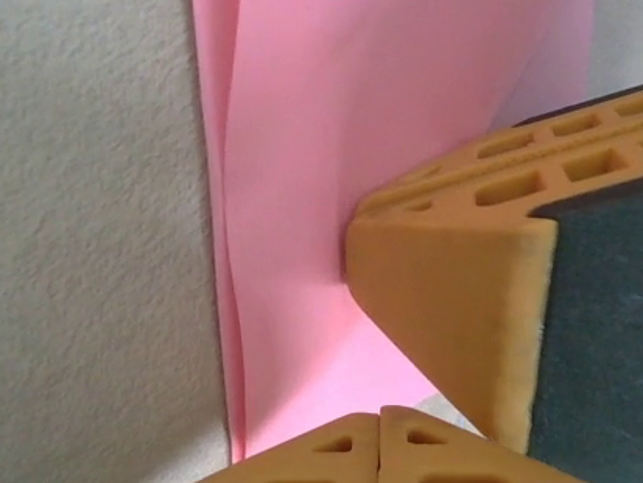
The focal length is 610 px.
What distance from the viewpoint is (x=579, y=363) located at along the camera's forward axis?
0.248ft

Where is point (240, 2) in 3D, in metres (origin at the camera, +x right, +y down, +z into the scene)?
(-0.011, -0.032, 0.080)

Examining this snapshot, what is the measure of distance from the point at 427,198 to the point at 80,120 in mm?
50

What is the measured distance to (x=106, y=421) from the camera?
8.8 cm

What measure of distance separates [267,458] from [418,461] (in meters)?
0.019

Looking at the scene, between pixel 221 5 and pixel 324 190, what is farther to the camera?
pixel 324 190

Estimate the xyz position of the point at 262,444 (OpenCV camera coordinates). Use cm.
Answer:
(-1.0, 3.5, 10.8)

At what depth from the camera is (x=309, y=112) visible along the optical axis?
9.3 centimetres

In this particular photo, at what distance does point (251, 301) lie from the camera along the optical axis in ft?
0.318

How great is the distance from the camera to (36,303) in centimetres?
7.7

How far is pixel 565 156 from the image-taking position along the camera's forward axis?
0.088 metres

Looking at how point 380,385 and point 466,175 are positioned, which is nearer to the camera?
point 466,175

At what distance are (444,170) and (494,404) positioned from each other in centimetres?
3.9

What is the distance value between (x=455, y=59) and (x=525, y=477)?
72mm

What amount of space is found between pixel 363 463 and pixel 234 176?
42mm

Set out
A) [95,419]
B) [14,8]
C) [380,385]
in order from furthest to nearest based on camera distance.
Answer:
[380,385]
[95,419]
[14,8]

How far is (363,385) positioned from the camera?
0.394 feet

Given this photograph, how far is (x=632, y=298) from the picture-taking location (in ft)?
0.231

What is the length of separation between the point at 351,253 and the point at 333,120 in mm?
22

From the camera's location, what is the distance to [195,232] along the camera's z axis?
8.7 centimetres

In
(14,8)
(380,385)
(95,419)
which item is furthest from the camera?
(380,385)

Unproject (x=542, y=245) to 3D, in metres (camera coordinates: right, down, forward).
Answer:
(0.026, 0.000, 0.070)

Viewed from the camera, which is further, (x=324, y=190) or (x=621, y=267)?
(x=324, y=190)
